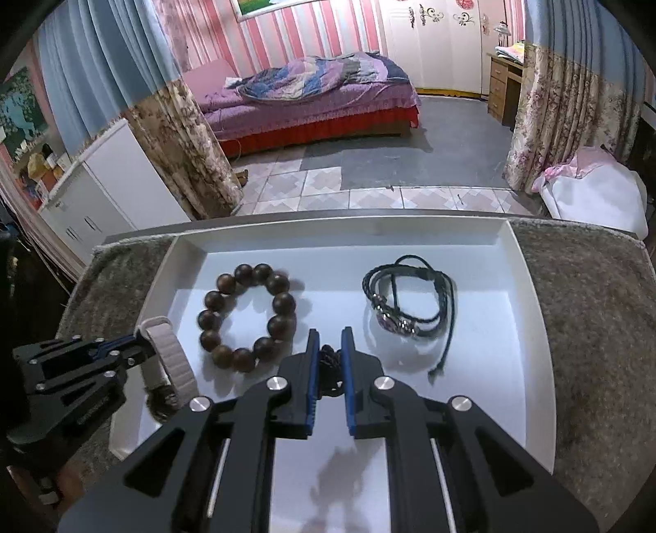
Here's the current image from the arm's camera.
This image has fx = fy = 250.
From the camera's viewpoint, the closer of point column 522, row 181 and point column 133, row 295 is point column 133, row 295.
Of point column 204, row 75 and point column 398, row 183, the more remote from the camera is point column 204, row 75.
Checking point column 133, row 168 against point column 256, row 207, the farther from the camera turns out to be point column 256, row 207.
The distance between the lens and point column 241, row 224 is 28.2 cm.
